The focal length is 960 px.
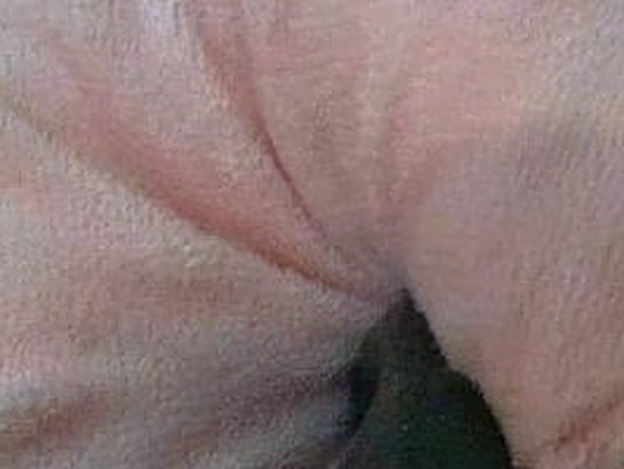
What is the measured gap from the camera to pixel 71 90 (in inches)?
4.14

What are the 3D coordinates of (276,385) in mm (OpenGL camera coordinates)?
(-4, -16, -99)

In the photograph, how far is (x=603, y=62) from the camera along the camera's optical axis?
7.2cm

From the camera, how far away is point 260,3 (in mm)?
95

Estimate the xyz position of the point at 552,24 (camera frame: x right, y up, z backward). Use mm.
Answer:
(19, 17, -75)

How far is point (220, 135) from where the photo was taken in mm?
98

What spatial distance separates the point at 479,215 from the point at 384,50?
19 millimetres

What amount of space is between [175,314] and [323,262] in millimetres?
16

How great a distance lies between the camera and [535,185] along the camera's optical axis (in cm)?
7.1

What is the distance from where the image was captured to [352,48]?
0.087 metres

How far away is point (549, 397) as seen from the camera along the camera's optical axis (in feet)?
0.228

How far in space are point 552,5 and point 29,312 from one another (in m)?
0.057

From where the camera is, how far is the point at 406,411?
0.073 metres

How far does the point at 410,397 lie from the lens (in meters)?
0.075

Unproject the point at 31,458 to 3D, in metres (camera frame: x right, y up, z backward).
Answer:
(-0.026, -0.021, -0.094)

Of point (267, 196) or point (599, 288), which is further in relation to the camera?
point (267, 196)

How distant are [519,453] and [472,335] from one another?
10mm

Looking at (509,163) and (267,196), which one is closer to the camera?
(509,163)

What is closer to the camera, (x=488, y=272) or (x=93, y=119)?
(x=488, y=272)
